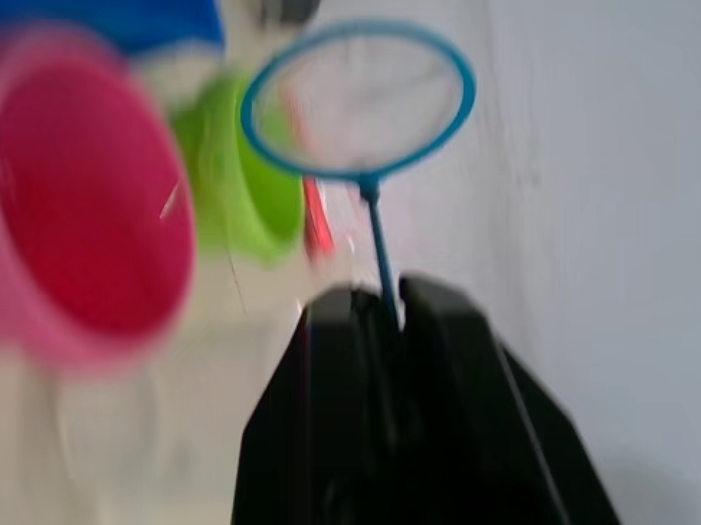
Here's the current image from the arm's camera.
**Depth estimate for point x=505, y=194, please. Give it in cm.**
81.1 centimetres.

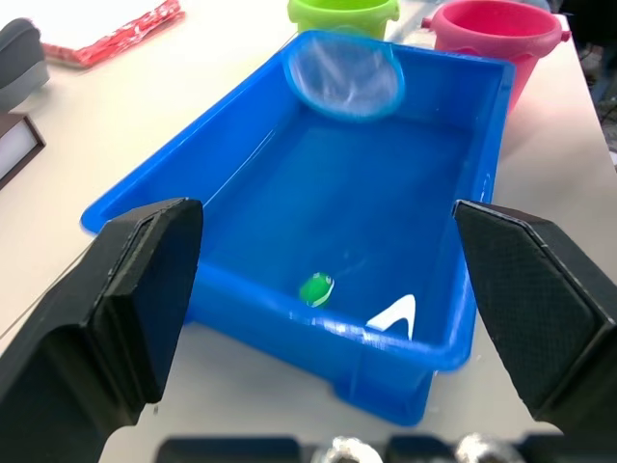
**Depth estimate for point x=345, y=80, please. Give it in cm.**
32.0 centimetres.

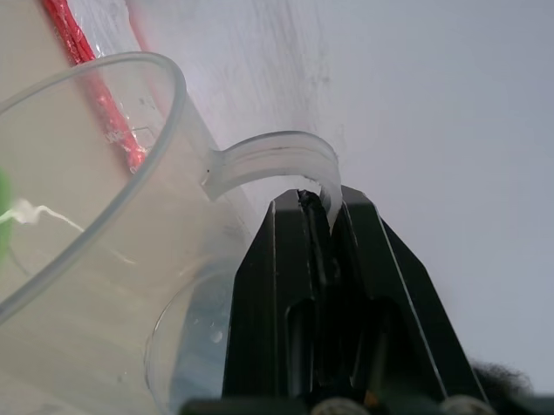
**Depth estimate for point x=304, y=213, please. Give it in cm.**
7.2 centimetres.

